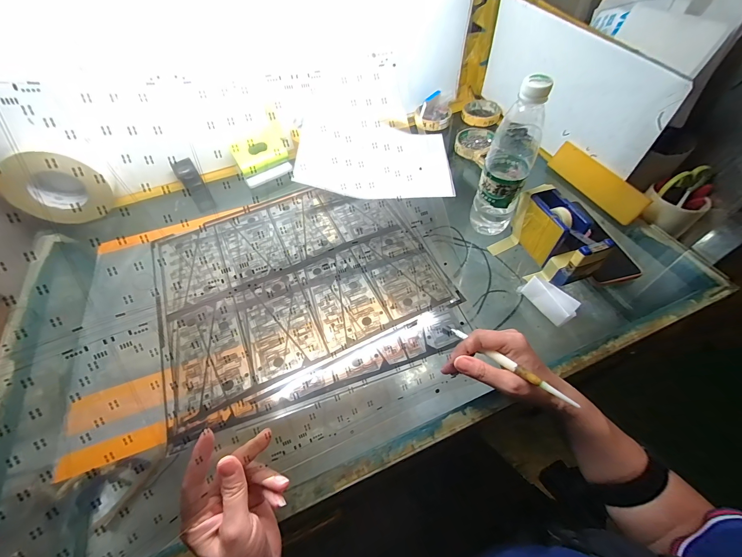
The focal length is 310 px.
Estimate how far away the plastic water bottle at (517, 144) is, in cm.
44.5
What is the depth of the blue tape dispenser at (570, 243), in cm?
45.7
